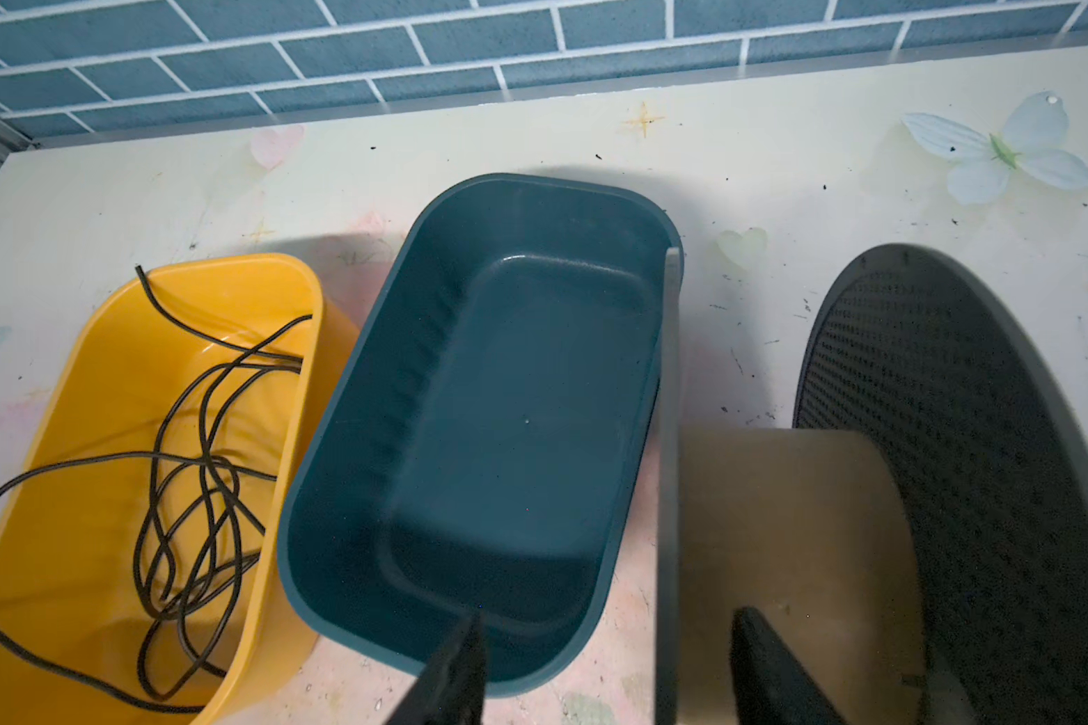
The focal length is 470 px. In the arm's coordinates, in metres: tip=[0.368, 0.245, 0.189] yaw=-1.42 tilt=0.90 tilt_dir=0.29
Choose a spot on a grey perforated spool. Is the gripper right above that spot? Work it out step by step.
Grey perforated spool: pixel (923, 371)
Spot straight below the gripper: (653, 609)
Gap right in the picture ≈ 0.079 m
Gap up in the picture ≈ 0.054 m
Picture right, in the arm's axes = (cos(yaw), sin(yaw)) = (cos(-1.42), sin(-1.42)) = (0.150, -0.989)
Picture up, in the arm's axes = (-sin(yaw), cos(yaw)) = (0.989, 0.150)
Move = gap right × picture right + gap up × picture up = 0.079 × (0.150, -0.989) + 0.054 × (0.989, 0.150) = (0.065, -0.070) m
New position = tip + move = (0.368, 0.245) + (0.065, -0.070) = (0.433, 0.175) m
Distance to move = √(0.065² + (-0.070)²) = 0.096 m
Lined up (within 0.02 m)? 0.096 ≥ 0.02, so no
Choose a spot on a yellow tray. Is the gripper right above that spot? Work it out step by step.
Yellow tray: pixel (56, 591)
Spot straight below the gripper: (653, 609)
Gap right in the picture ≈ -0.334 m
Gap up in the picture ≈ 0.009 m
Picture right, in the arm's axes = (cos(yaw), sin(yaw)) = (cos(-1.42), sin(-1.42)) = (0.150, -0.989)
Picture up, in the arm's axes = (-sin(yaw), cos(yaw)) = (0.989, 0.150)
Move = gap right × picture right + gap up × picture up = -0.334 × (0.150, -0.989) + 0.009 × (0.989, 0.150) = (-0.041, 0.332) m
New position = tip + move = (0.368, 0.245) + (-0.041, 0.332) = (0.327, 0.577) m
Distance to move = √((-0.041)² + 0.332²) = 0.335 m
Lined up (within 0.02 m)? 0.335 ≥ 0.02, so no
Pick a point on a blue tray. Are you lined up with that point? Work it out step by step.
Blue tray: pixel (463, 487)
Spot straight below the gripper: (653, 609)
Gap right in the picture ≈ -0.112 m
Gap up in the picture ≈ 0.063 m
Picture right, in the arm's axes = (cos(yaw), sin(yaw)) = (cos(-1.42), sin(-1.42)) = (0.150, -0.989)
Picture up, in the arm's axes = (-sin(yaw), cos(yaw)) = (0.989, 0.150)
Move = gap right × picture right + gap up × picture up = -0.112 × (0.150, -0.989) + 0.063 × (0.989, 0.150) = (0.046, 0.120) m
New position = tip + move = (0.368, 0.245) + (0.046, 0.120) = (0.414, 0.365) m
Distance to move = √(0.046² + 0.120²) = 0.129 m
Lined up (within 0.02 m)? 0.129 ≥ 0.02, so no
